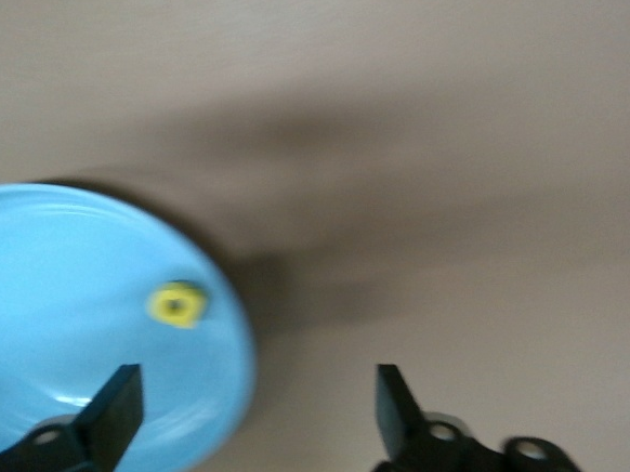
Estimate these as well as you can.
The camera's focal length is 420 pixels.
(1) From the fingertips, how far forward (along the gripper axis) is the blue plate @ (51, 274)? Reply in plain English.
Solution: Ignoring sideways offset, the blue plate @ (51, 274) is ahead of the fingertips along the tool axis by 66 millimeters.
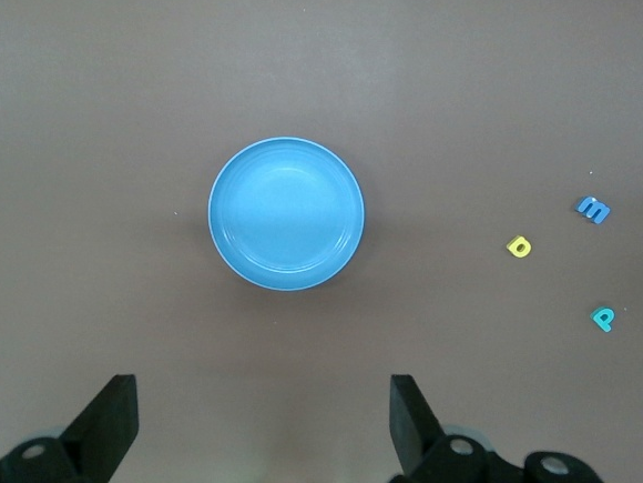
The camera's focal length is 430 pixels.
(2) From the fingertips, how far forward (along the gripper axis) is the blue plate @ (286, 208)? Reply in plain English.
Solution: Ignoring sideways offset, the blue plate @ (286, 208) is ahead of the fingertips along the tool axis by 400 millimeters.
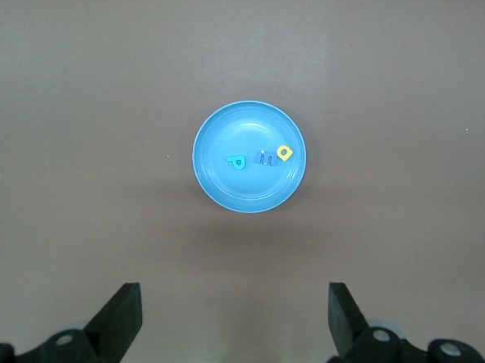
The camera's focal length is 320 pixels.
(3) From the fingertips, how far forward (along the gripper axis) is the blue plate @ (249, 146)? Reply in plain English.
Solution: Ignoring sideways offset, the blue plate @ (249, 146) is ahead of the fingertips along the tool axis by 412 millimeters.
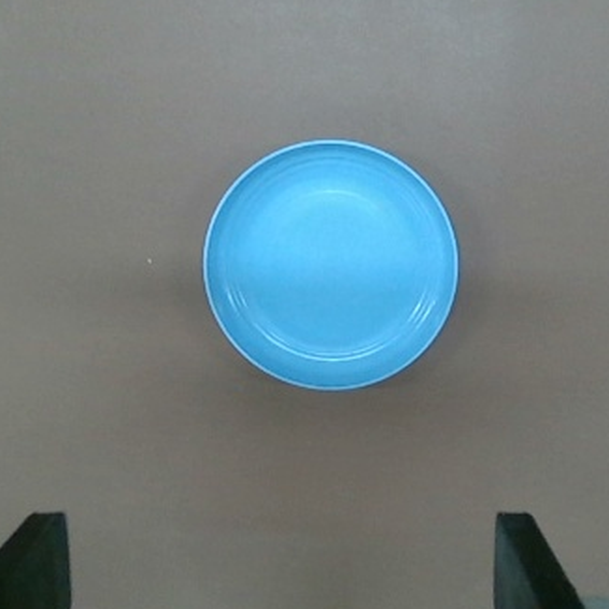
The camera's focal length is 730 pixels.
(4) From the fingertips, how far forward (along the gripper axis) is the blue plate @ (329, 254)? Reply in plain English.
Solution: Ignoring sideways offset, the blue plate @ (329, 254) is ahead of the fingertips along the tool axis by 418 millimeters.
